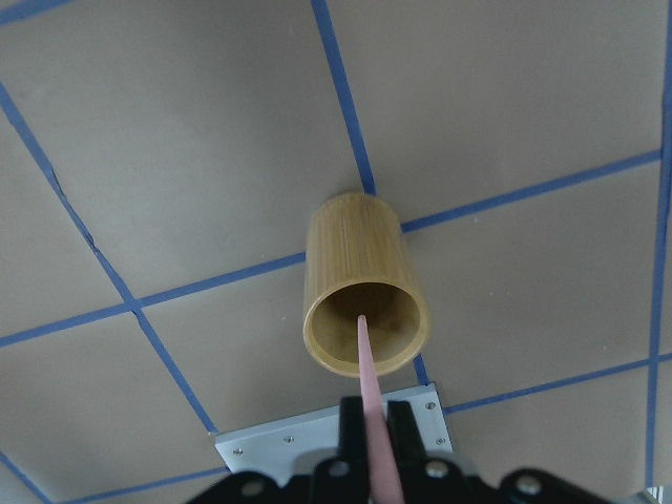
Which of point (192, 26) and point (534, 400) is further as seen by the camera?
point (534, 400)

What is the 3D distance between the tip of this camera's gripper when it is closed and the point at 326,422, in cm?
38.1

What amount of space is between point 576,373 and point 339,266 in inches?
13.45

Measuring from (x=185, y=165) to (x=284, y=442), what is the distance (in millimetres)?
321

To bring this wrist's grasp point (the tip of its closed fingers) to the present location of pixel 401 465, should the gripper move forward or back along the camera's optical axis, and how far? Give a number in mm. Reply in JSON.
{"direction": "back", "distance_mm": 40}

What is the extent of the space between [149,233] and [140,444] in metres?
0.275

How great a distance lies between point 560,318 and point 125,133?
1.382 ft

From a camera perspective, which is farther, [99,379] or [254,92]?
[99,379]

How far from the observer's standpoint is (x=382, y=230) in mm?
340

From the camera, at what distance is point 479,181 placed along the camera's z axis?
1.312 feet

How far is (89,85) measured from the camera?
350 mm

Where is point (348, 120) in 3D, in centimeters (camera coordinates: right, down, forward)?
(0.7, -10.0, 37.1)

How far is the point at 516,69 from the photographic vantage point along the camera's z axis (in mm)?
356

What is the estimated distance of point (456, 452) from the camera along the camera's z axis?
0.572 metres

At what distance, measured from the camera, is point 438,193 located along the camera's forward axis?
40.4cm

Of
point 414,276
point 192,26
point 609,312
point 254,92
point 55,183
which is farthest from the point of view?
point 609,312

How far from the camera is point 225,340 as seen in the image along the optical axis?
18.70 inches

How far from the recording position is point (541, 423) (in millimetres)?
553

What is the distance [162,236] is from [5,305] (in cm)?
16.9

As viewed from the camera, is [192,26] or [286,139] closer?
[192,26]

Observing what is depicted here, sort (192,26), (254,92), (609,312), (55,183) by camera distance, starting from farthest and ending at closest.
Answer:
(609,312) > (55,183) > (254,92) > (192,26)

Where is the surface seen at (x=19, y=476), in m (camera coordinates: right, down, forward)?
(-0.374, 0.263, 0.568)

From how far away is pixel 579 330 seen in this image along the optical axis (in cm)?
48.5

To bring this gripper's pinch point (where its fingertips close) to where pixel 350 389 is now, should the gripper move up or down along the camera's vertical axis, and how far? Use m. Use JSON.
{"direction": "down", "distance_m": 0.087}

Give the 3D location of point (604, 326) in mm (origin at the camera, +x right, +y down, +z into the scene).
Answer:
(264, 73, 484)

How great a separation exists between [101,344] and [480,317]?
1.205 feet

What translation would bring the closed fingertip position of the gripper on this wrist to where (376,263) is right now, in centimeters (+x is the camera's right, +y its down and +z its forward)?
(1.2, -5.1, 14.7)
